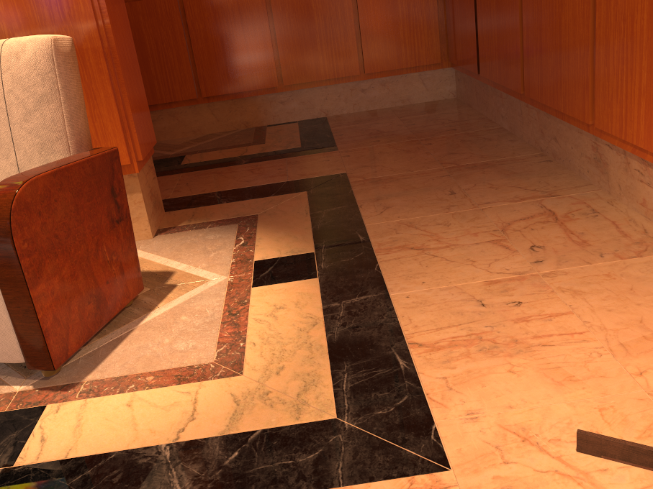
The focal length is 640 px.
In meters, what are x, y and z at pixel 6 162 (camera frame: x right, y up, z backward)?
(-1.08, 0.28, -2.13)

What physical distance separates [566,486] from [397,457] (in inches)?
13.7

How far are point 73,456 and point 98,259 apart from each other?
69cm

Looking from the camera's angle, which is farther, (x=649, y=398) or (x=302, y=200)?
(x=302, y=200)

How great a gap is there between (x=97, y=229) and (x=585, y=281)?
1580mm

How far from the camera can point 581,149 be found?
290 cm

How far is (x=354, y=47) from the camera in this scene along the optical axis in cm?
474

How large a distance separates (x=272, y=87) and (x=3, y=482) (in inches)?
148

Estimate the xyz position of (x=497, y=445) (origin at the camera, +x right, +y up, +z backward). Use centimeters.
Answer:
(38, -44, -143)

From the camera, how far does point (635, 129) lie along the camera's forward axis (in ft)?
7.55

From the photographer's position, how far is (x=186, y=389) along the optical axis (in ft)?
5.86

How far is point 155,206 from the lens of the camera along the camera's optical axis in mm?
3059

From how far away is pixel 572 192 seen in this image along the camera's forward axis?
9.11ft

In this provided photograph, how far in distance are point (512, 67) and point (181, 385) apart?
2.57 m

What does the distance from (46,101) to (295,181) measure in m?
1.61

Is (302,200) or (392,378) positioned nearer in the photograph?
(392,378)

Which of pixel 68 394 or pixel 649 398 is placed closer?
pixel 649 398

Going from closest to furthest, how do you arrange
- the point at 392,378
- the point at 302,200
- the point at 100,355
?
the point at 392,378 → the point at 100,355 → the point at 302,200

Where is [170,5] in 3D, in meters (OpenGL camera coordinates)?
(-1.13, 1.74, -4.54)

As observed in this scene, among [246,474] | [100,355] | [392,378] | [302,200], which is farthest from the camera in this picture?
[302,200]

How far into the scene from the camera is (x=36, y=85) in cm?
203

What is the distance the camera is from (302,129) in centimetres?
465

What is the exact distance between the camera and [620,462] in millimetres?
1342
